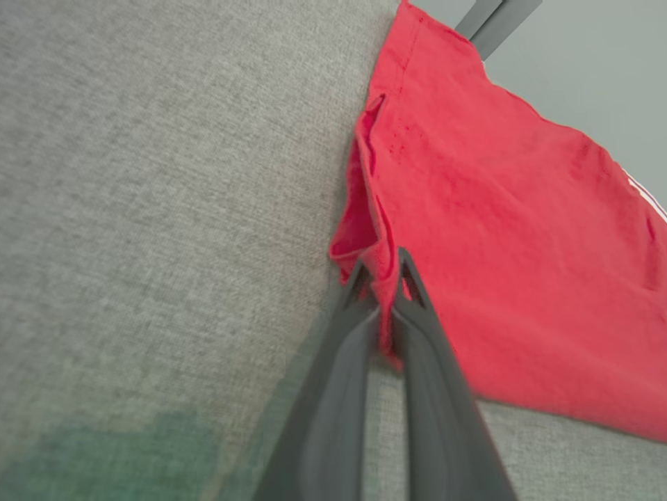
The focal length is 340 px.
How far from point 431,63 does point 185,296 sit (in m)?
0.184

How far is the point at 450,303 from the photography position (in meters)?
0.119

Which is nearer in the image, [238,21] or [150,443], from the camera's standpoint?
[150,443]

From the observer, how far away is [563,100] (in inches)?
21.22

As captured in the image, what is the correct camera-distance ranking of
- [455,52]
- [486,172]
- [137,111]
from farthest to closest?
[455,52]
[486,172]
[137,111]

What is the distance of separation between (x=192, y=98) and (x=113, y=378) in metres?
0.084

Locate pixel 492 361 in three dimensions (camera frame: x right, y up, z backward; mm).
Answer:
(59, -41, -119)

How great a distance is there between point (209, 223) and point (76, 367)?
0.144ft

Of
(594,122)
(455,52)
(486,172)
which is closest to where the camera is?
(486,172)

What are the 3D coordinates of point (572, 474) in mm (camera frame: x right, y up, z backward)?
(92, -87, -119)

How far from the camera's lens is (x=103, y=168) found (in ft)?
0.304

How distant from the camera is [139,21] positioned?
0.115 meters

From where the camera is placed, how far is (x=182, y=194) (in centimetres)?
9.8

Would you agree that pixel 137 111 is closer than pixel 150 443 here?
No

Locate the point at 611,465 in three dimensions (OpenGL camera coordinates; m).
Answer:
(0.119, -0.094, -0.129)

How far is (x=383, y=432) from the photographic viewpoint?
0.096m

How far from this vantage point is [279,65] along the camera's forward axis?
5.33 inches

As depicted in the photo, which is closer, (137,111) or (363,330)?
(363,330)

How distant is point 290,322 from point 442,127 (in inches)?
5.06

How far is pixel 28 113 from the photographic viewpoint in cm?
9.0

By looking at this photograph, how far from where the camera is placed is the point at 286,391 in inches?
3.56

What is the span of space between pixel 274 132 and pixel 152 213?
0.163 feet

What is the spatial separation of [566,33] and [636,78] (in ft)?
0.526
